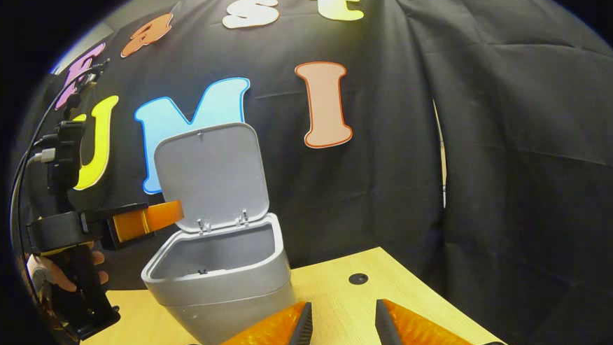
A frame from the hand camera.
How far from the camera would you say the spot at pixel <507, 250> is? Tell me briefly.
It's roughly 15 inches from the lens.
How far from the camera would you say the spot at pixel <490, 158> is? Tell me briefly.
It's roughly 17 inches from the lens.
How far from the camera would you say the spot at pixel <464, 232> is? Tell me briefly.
It's roughly 20 inches from the lens.
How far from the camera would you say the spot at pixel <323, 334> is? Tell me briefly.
It's roughly 13 inches from the lens.
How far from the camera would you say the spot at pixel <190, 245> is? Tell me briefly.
It's roughly 14 inches from the lens.
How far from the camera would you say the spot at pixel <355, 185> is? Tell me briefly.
It's roughly 26 inches from the lens.
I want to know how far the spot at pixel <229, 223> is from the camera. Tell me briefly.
It's about 15 inches away.
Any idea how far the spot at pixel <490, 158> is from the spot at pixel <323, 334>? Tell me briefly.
Looks like 24 inches.
